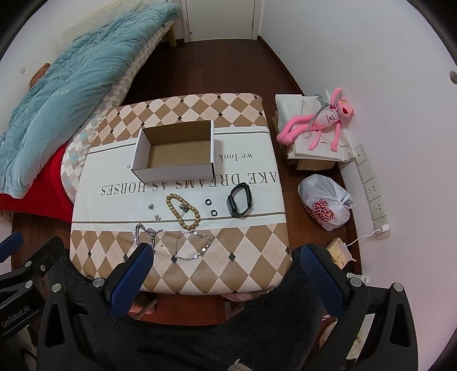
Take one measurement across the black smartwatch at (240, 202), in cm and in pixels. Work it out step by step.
Real size ≈ 6.4 cm
Opposite edges: (235, 186), (244, 214)
Apparent size = √((244 − 235)² + (214 − 186)²) = 29 px
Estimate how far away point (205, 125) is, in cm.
39.5
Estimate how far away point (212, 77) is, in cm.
123.6
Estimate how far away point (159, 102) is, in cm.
50.4
